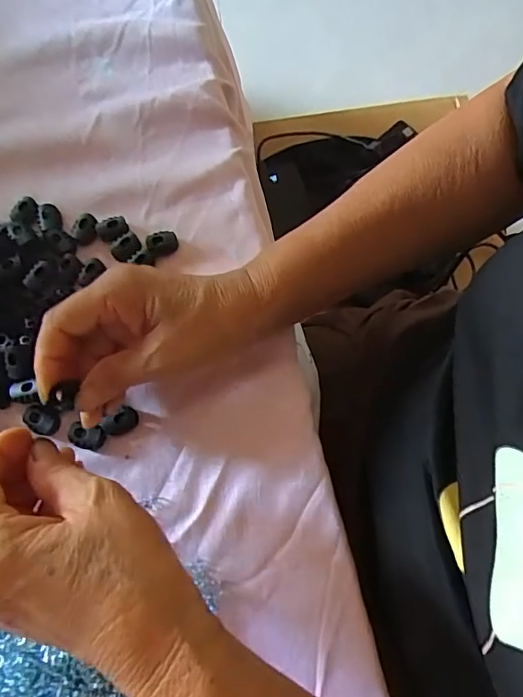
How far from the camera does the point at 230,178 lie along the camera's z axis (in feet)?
1.227

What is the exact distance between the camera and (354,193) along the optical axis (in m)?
0.315

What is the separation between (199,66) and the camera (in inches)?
15.75

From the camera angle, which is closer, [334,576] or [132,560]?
[132,560]

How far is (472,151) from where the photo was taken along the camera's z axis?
30.3cm

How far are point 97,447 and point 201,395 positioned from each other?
73 mm

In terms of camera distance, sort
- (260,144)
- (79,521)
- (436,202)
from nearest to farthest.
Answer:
(79,521), (436,202), (260,144)

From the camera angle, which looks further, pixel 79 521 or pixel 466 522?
pixel 466 522

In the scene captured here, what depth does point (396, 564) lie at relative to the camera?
30.0cm

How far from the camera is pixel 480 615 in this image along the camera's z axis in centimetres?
22.6

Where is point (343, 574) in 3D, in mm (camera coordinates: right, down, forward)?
(49, 135, 300)

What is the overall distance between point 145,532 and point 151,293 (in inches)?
4.84

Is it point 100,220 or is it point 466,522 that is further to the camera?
point 100,220

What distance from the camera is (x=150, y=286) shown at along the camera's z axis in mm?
276

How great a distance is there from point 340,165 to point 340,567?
465mm

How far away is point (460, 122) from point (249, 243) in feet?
0.509

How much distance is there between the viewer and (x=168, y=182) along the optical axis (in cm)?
37.6

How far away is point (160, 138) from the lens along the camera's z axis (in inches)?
15.09

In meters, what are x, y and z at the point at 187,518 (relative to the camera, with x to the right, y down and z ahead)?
(-0.045, 0.104, 0.309)

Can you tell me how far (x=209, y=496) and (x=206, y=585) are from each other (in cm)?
5.1

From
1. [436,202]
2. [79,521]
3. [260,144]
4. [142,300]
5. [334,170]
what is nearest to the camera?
[79,521]

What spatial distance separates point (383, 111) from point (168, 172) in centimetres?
41.3

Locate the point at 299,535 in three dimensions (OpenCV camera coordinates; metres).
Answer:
(0.023, 0.114, 0.306)
